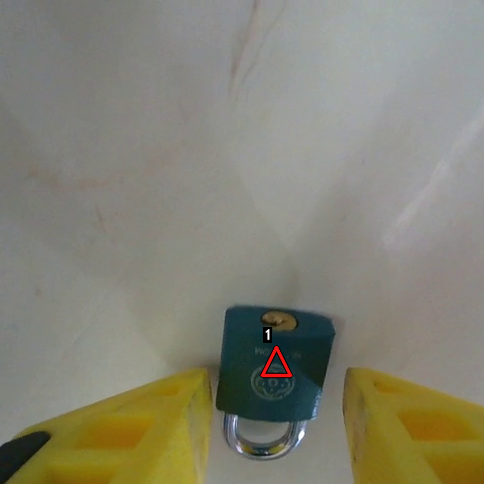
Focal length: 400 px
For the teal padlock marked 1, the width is two centimetres.
